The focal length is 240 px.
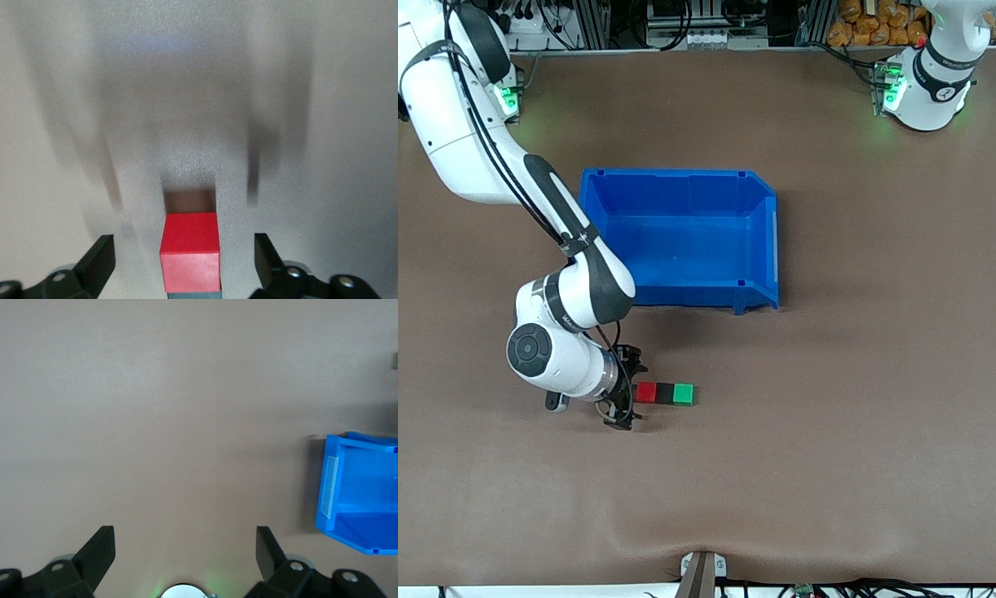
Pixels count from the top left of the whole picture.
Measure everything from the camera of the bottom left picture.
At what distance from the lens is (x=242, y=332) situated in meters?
0.534

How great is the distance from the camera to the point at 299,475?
0.614 m

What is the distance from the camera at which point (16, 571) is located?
0.101m

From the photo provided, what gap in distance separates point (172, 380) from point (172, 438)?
0.138 m

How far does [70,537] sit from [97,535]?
25.72 inches

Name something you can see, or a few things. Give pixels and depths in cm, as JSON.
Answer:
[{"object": "blue bin", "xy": [358, 498], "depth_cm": 63.1}]

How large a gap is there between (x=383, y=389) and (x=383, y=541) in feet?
1.152

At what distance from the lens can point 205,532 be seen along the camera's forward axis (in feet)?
2.170

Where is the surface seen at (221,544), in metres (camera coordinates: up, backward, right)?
(-0.260, -0.670, 0.058)

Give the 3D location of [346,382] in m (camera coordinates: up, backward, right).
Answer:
(0.160, -0.556, 0.339)

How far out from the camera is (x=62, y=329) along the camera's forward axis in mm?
542

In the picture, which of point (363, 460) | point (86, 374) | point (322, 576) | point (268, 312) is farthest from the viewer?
point (363, 460)

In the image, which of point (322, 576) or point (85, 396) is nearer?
point (322, 576)

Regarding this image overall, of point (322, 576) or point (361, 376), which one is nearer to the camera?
point (322, 576)

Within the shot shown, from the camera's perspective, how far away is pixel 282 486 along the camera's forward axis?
623mm

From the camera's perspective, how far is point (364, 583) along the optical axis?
0.093 m

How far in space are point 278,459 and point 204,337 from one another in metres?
0.342

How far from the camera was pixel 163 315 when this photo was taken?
1.738 ft
